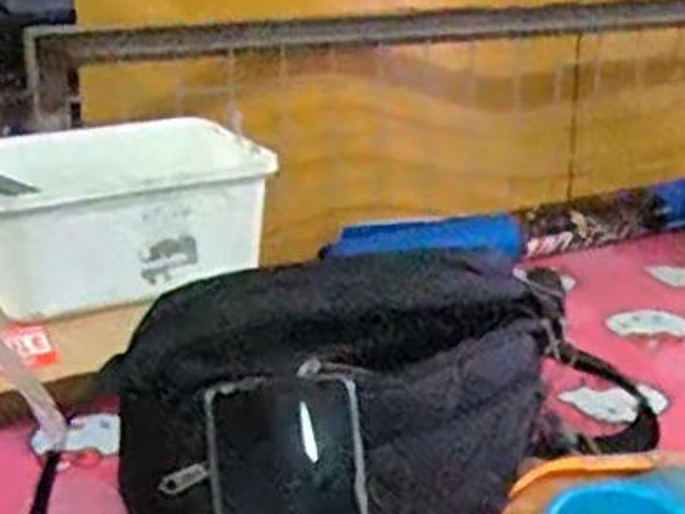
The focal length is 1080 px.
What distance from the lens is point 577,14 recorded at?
1.284 m

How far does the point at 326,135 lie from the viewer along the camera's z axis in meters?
1.205

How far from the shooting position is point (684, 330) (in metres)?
0.992

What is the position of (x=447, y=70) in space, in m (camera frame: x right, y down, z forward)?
(0.118, -0.212, 1.242)

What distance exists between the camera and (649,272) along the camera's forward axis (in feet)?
3.636

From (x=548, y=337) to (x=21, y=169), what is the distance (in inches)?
16.63

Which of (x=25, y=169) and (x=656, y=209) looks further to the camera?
(x=656, y=209)

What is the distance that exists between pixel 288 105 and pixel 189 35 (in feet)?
0.448

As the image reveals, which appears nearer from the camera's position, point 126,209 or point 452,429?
point 452,429

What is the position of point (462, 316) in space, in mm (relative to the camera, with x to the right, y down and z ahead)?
(68, 34, 622)

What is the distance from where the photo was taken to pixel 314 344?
58.9 centimetres

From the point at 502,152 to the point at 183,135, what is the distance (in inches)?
20.22

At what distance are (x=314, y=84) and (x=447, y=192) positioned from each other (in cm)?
23.8

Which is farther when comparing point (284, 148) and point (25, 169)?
point (284, 148)

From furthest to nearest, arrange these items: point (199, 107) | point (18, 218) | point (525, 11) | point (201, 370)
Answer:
point (525, 11)
point (199, 107)
point (18, 218)
point (201, 370)

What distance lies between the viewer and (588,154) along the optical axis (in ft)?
4.488

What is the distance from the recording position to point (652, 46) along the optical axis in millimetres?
1338

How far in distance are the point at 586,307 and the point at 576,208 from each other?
0.661 ft

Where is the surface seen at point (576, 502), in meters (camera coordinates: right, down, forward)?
(0.129, 0.136, 0.605)

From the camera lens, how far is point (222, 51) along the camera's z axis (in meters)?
1.103

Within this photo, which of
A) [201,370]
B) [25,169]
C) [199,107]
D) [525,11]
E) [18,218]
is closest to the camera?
[201,370]

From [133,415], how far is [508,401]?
222 mm

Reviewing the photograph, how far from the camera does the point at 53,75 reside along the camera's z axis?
3.263 ft
